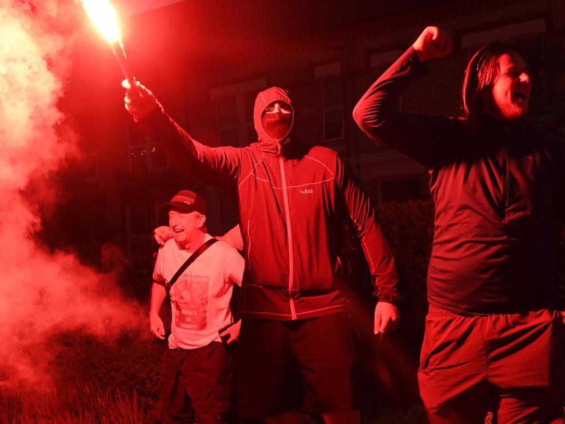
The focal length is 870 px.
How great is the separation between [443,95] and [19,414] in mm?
17554

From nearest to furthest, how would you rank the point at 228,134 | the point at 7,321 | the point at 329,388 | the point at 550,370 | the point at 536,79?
the point at 550,370 → the point at 329,388 → the point at 7,321 → the point at 536,79 → the point at 228,134

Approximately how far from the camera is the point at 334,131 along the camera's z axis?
982 inches

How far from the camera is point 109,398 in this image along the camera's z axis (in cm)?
738

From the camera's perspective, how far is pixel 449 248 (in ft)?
12.2

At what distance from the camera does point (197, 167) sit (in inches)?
179

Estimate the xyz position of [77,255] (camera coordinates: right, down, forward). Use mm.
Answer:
(-2495, 534, 10628)

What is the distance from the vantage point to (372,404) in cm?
818

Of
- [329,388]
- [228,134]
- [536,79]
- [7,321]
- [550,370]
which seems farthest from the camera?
[228,134]

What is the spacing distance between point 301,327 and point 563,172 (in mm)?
1491

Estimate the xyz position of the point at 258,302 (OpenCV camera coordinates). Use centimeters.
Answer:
(-13, 47, 449)

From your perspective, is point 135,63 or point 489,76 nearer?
point 489,76

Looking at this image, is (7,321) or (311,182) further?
(7,321)

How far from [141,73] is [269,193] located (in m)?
24.6

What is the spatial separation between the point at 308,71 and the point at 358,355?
21002mm

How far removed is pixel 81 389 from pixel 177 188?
19568 mm

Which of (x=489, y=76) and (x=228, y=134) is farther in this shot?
(x=228, y=134)

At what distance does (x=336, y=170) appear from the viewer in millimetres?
4610

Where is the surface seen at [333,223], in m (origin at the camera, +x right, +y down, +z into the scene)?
(0.27, 0.06, 4.57)

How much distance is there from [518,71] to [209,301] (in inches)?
114

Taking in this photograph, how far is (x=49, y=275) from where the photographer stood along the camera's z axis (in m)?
9.09

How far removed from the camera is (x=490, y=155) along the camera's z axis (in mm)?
3679

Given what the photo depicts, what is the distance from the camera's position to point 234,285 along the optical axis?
6000 millimetres
